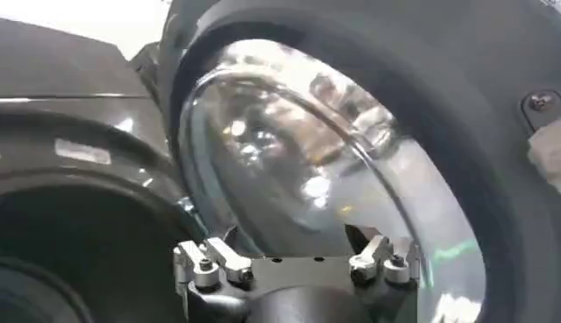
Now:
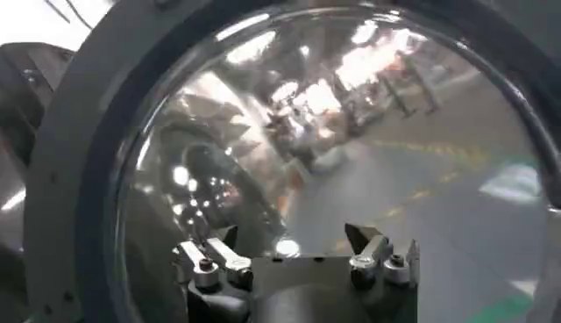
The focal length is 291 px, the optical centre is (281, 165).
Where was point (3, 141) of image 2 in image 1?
[155, 110]
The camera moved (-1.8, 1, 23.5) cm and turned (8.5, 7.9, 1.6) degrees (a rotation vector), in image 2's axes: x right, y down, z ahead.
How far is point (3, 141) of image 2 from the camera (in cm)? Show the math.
Same point in image 1: (155, 110)
Lens distortion: small
Without the rotation = (155, 110) rotated by (-8.5, -7.9, -1.6) degrees = (106, 156)
Disparity in x = 106 - 3 = 103 px
Pixels from centre = 106 - 281 = -175 px
Depth = (focal length * move right - pixels from centre * move ahead) / disparity = (291 * (-1.8) - (-175) * 23.5) / 103 = (-523.8 - (-4112.5)) / 103 = 3588.7 / 103 = 34.8 cm
